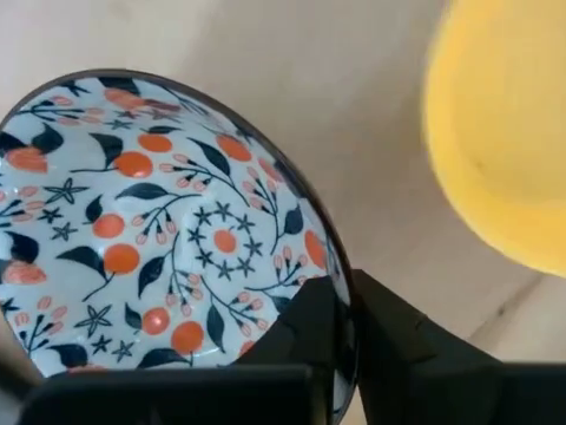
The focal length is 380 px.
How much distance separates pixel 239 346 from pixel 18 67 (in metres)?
0.179

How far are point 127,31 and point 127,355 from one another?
0.144m

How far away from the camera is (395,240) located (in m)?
0.182

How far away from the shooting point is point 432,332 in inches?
2.65

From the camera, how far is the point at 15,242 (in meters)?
0.142

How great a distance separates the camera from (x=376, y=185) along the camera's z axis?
17.6 centimetres

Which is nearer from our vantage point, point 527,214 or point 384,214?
point 527,214

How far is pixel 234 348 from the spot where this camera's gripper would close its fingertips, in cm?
6.2

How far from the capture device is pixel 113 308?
0.155 meters

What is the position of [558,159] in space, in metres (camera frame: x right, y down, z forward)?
(0.116, -0.022, 0.155)

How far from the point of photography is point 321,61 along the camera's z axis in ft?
0.542

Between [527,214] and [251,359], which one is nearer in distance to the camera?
[251,359]

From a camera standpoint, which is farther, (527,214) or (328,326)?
(527,214)

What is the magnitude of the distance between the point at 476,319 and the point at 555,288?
3.8 cm

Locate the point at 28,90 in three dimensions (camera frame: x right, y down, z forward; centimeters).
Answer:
(-13.1, -6.3, 20.2)

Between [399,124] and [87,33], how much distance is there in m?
0.152

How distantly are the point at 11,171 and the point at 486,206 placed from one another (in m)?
0.171

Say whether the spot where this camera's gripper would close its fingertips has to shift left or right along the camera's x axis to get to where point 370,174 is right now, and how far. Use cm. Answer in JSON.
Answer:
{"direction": "right", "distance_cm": 2.6}

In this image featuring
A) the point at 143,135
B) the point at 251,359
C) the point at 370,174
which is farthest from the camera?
the point at 370,174

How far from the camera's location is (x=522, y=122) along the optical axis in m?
0.153

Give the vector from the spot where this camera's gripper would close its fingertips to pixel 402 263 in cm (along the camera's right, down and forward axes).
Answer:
(4.4, 0.5, 7.6)

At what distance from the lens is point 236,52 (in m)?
0.172

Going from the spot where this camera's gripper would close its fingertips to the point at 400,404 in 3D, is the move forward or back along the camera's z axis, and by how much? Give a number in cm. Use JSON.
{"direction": "back", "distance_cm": 4.8}

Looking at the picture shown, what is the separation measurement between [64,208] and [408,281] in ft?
0.506

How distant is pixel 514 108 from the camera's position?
0.153m

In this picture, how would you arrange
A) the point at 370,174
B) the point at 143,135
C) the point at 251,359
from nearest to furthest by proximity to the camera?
the point at 251,359 → the point at 143,135 → the point at 370,174

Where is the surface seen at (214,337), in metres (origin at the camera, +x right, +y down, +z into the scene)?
(-0.027, 0.050, 0.153)
